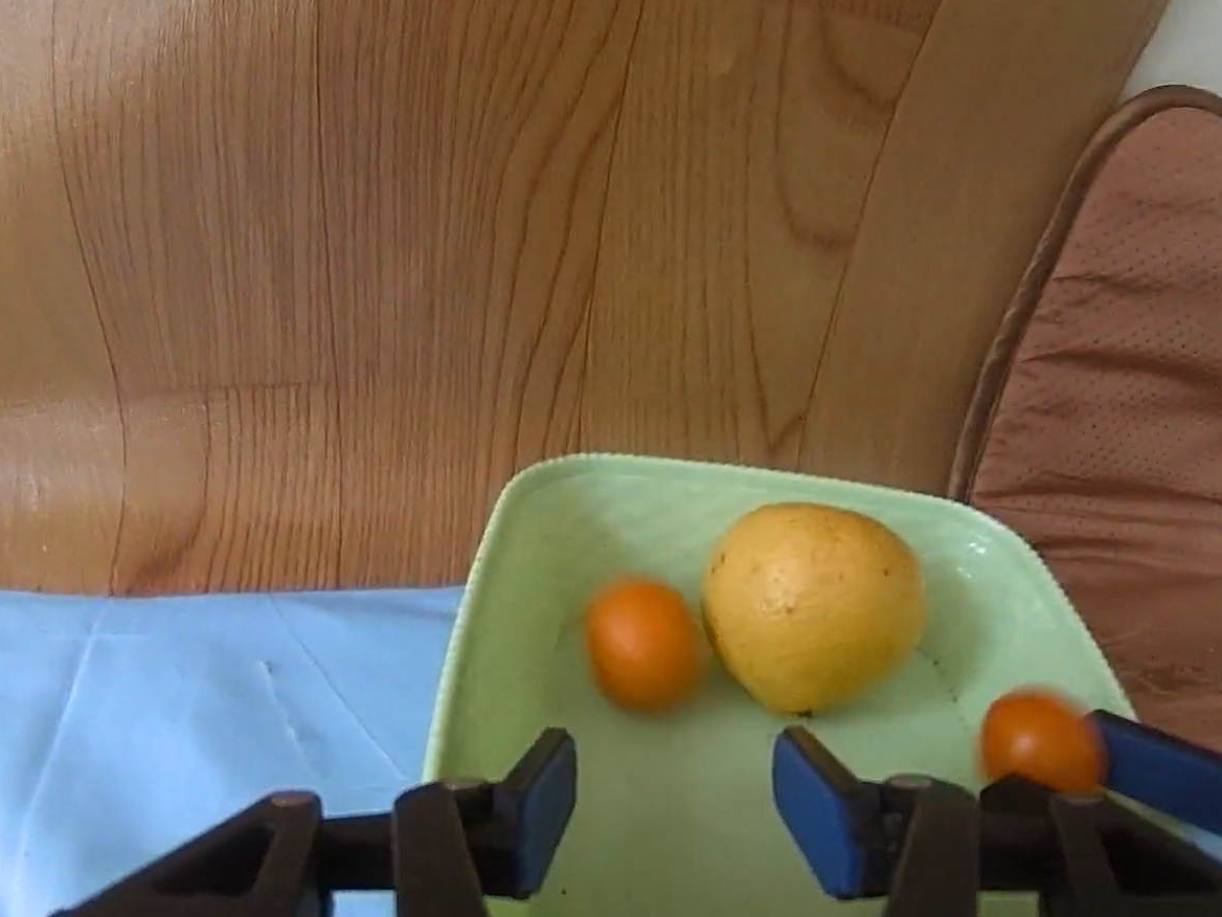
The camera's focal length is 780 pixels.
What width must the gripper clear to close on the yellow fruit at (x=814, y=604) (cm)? about 5.9 cm
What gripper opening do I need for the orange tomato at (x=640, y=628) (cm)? about 2.9 cm
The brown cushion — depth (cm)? about 28.1 cm
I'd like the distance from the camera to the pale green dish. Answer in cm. about 22.9 cm
